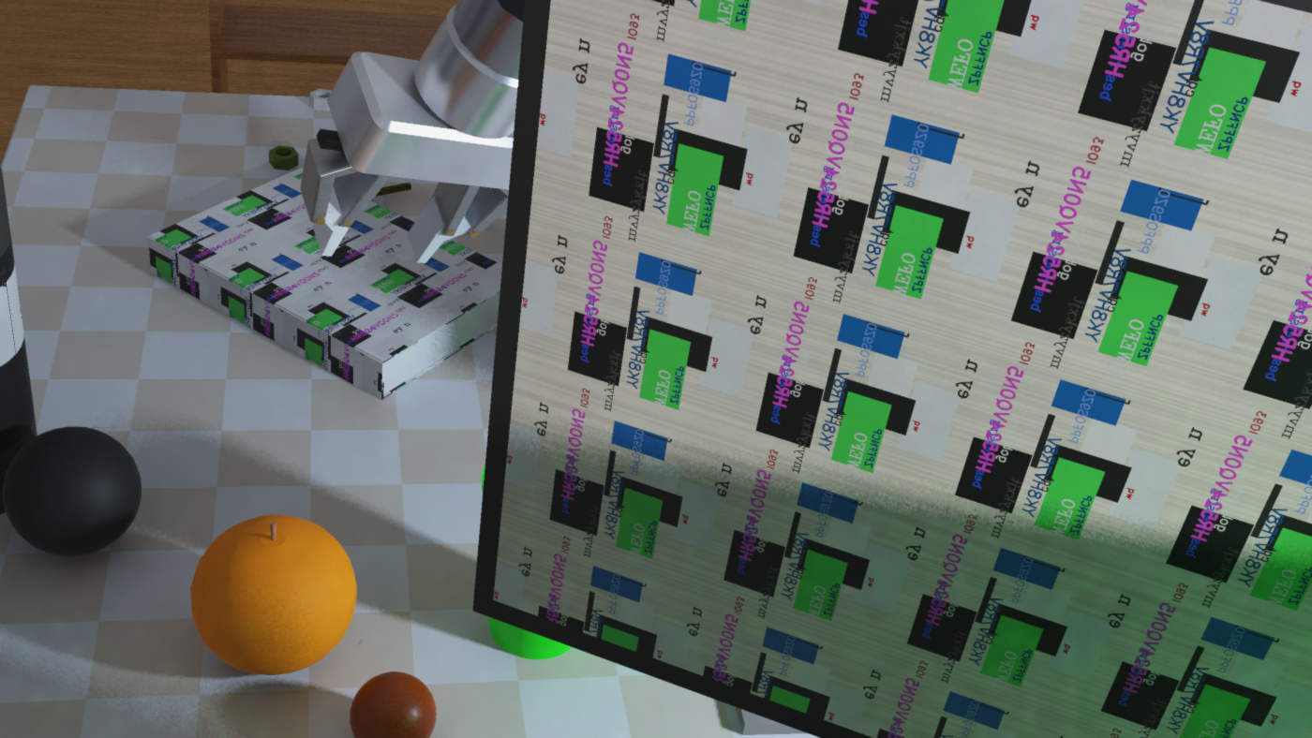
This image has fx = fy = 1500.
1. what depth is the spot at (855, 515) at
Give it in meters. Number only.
0.539
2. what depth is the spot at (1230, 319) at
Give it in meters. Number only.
0.452
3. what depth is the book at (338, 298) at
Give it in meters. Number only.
0.956
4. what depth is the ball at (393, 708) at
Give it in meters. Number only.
0.679
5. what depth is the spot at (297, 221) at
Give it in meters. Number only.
1.026
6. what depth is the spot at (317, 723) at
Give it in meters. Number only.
0.712
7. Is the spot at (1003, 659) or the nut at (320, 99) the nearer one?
spot at (1003, 659)
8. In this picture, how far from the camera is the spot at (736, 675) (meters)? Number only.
0.600
